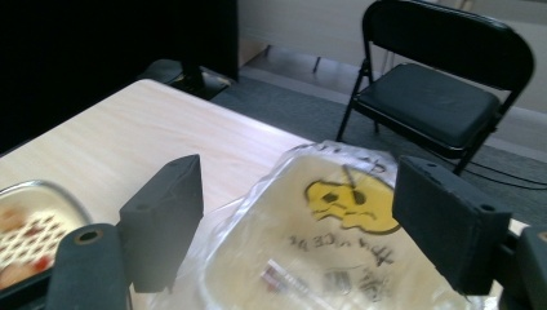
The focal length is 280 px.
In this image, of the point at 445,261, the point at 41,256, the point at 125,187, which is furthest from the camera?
the point at 125,187

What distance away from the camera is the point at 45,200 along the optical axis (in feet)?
0.837

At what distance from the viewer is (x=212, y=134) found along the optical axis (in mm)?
511

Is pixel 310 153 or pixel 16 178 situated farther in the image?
pixel 16 178

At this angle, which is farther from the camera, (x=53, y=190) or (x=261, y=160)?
(x=261, y=160)

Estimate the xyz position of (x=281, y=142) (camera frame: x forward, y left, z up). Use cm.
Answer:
(50.1, -1.6, 2.1)

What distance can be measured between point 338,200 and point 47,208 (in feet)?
0.884

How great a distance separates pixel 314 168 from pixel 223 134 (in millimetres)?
295

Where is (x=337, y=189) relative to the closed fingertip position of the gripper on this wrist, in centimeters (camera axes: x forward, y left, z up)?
(13.8, -4.9, -2.4)

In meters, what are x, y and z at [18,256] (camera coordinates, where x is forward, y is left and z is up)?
(0.232, 0.212, -0.085)

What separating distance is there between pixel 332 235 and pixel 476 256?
9.06 inches

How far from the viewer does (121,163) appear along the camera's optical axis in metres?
0.464

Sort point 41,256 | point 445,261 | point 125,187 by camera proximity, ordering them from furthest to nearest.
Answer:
1. point 125,187
2. point 41,256
3. point 445,261

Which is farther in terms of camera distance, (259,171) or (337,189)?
(259,171)

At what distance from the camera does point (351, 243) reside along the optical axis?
282 millimetres

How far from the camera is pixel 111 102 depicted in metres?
0.578

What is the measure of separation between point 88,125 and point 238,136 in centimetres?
28.8

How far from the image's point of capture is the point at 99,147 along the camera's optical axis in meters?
0.487

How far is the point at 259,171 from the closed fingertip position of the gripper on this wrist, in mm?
345

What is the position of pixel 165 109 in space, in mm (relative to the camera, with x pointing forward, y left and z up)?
(561, 215, 91)

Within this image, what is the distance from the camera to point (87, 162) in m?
0.465

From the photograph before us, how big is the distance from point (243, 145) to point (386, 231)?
0.299 m

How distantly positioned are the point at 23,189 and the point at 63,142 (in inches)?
11.51

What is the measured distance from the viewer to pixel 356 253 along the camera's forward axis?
28.7 centimetres

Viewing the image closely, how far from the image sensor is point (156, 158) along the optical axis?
0.471 m

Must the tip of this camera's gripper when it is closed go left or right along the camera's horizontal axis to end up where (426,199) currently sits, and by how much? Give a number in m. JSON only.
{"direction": "right", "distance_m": 0.036}

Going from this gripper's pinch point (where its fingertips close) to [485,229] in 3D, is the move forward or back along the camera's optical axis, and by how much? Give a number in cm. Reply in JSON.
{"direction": "back", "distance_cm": 4.9}
